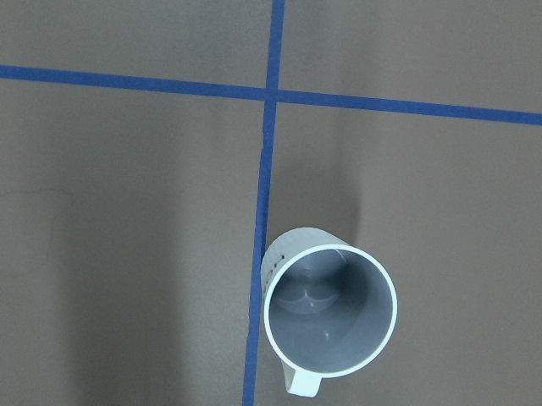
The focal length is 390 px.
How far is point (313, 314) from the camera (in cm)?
32.1
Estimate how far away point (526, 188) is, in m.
0.344
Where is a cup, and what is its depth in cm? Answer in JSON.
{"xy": [330, 299], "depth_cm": 32.4}
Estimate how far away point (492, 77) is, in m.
0.331
